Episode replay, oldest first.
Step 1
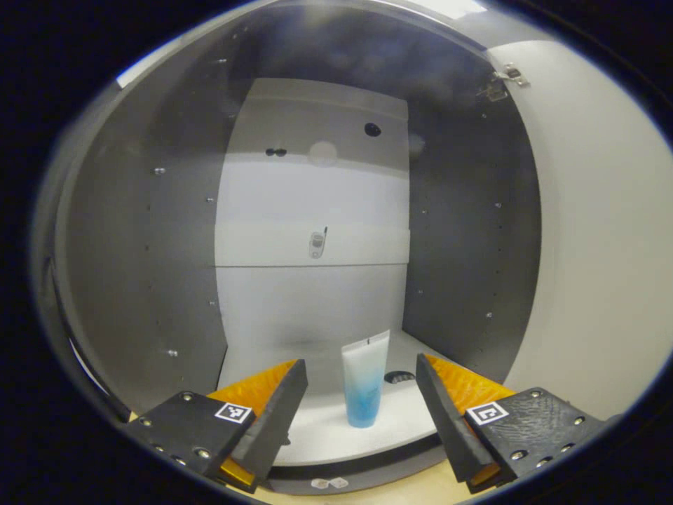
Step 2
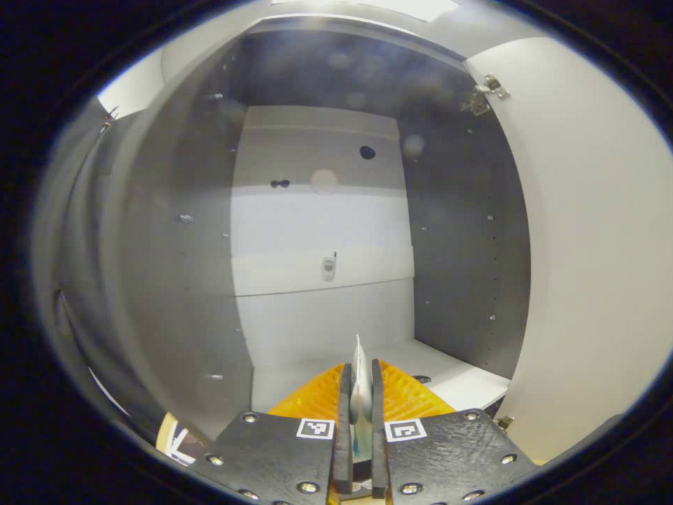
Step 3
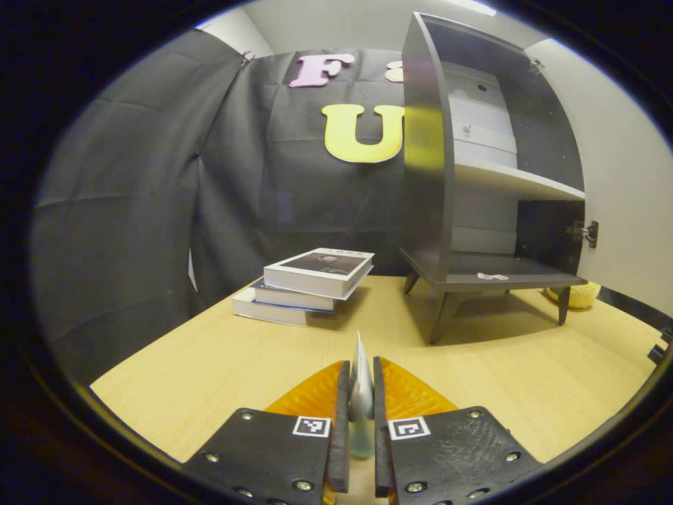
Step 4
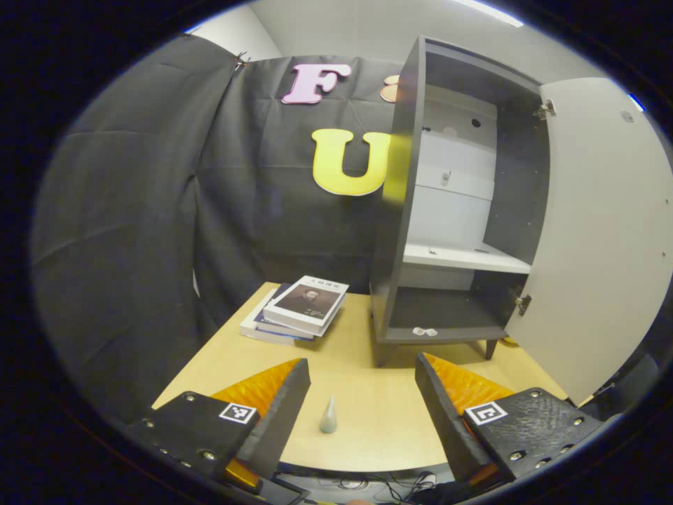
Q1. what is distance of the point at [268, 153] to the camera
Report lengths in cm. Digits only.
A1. 81.5

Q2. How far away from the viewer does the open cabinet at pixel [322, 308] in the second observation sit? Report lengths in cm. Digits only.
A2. 41.2

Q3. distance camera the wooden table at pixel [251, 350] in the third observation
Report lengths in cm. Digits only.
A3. 32.8

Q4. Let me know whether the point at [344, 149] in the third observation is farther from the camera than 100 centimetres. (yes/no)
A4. no

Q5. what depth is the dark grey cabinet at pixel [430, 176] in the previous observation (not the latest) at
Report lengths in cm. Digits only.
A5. 33.2

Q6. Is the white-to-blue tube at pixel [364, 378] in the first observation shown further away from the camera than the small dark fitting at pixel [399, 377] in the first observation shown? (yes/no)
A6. no

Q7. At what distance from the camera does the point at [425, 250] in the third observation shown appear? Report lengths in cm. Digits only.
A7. 36.6

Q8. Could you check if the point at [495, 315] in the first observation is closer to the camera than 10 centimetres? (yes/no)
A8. no

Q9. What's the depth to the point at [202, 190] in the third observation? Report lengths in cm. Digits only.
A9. 74.5

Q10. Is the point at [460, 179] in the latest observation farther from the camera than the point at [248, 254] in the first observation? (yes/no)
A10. yes

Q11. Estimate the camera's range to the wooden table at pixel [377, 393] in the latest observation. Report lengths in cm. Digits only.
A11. 42.1

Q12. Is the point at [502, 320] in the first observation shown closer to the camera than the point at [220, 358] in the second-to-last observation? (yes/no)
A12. yes

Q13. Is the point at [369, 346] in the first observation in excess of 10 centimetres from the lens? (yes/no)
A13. yes

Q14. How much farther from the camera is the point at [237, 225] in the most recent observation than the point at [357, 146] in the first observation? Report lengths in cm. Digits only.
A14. 47.3

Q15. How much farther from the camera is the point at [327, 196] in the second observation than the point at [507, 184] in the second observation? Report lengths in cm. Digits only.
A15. 20.3

